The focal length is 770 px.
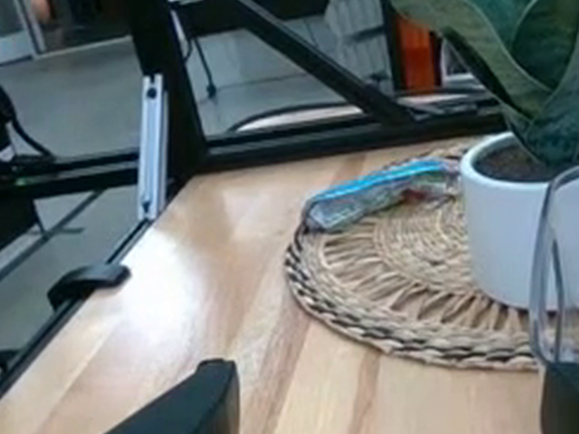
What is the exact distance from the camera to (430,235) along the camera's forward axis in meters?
0.543

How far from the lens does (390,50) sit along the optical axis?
287.9 cm

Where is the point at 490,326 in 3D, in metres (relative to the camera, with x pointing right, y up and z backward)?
(0.112, -0.061, -0.419)

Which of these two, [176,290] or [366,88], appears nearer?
[176,290]

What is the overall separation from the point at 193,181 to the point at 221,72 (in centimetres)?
453.3

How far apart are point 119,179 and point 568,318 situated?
1.811 ft

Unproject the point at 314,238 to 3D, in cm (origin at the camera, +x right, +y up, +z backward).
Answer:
(2.0, -1.7, -58.4)

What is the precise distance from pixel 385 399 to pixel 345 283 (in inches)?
5.06

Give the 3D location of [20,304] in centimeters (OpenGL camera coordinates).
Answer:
(-95.8, -31.7, -274.6)

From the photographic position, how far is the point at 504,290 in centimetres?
42.6

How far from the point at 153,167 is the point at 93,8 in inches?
174.34

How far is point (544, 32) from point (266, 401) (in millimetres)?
235

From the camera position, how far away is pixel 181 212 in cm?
71.8

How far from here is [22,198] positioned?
2.845 feet

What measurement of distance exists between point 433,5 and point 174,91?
45.6 cm

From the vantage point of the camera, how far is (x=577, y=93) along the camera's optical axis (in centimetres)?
38.0

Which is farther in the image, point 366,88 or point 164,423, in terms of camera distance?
point 366,88

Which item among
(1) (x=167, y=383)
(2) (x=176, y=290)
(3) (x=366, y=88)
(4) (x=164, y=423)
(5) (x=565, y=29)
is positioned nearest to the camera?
(4) (x=164, y=423)

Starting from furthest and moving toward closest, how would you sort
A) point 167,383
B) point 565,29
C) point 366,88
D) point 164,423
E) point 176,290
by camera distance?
1. point 366,88
2. point 176,290
3. point 167,383
4. point 565,29
5. point 164,423

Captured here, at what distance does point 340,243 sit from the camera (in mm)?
565

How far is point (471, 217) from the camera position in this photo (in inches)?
16.95

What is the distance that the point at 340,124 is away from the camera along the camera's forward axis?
2.610ft

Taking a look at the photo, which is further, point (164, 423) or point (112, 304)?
point (112, 304)
